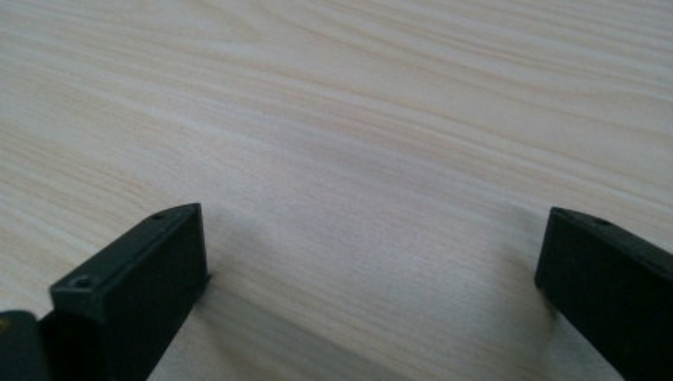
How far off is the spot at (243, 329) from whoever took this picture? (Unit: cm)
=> 9.5 cm
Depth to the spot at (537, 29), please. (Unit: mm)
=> 147 mm
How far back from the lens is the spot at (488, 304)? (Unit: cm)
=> 9.8 cm
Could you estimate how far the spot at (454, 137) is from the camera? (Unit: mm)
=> 123 mm
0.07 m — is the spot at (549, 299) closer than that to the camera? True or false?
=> false
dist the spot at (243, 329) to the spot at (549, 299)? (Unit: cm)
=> 8.4 cm
